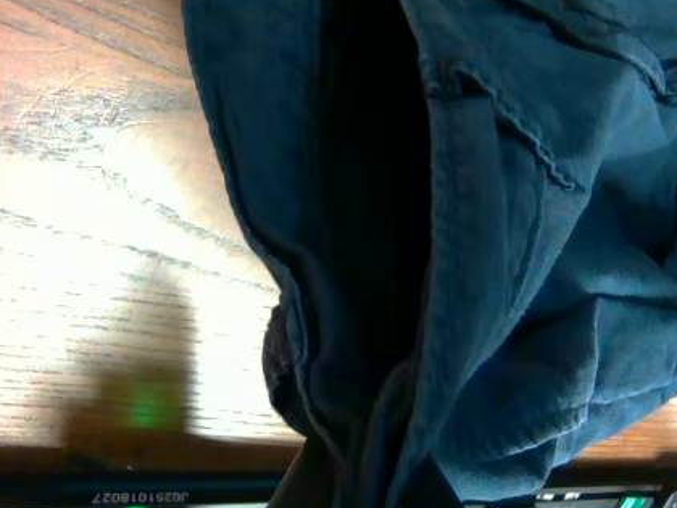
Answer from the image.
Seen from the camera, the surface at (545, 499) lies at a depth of 379mm.
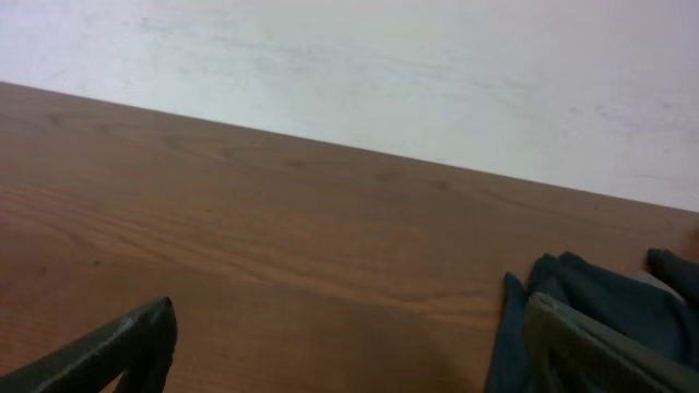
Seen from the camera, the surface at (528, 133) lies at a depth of 554mm.
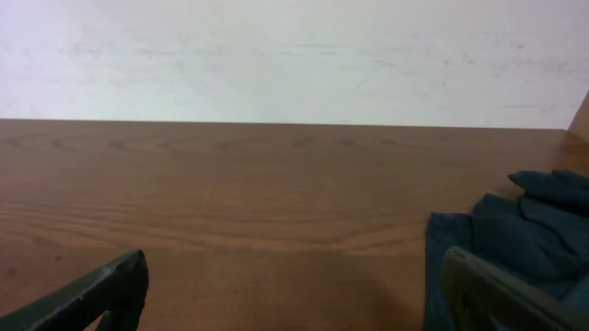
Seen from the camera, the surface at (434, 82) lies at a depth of 553mm.
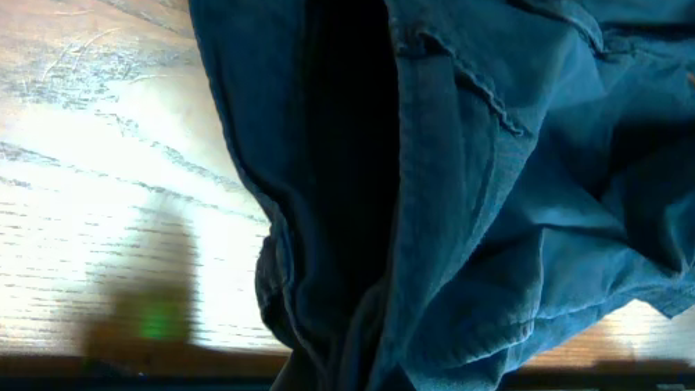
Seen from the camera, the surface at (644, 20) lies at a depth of 277mm.
